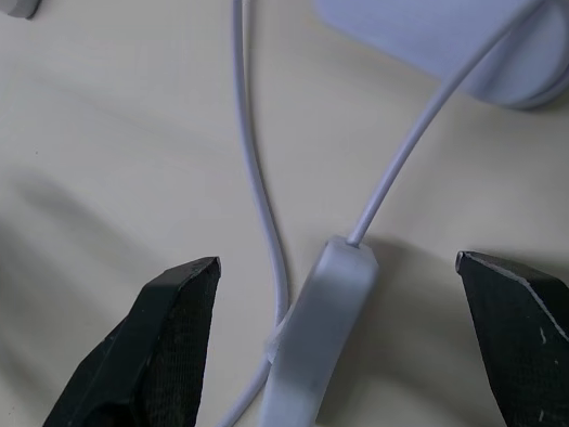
depth of the surface at <280, 130>
Answer in a sentence.
The surface at <280, 130> is at a depth of 5.8 inches.
how much deeper in the frame is the surface at <301, 177> than the surface at <403, 321>
Answer in a sentence.
The extra depth of the surface at <301, 177> over the surface at <403, 321> is 1.1 inches.
For this image, determine the depth of the surface at <506, 28>. Answer in a sentence.
The distance from the camera to the surface at <506, 28> is 3.7 inches.
The surface at <409, 299>: more than 7 inches from the lens or not? True or false?
false
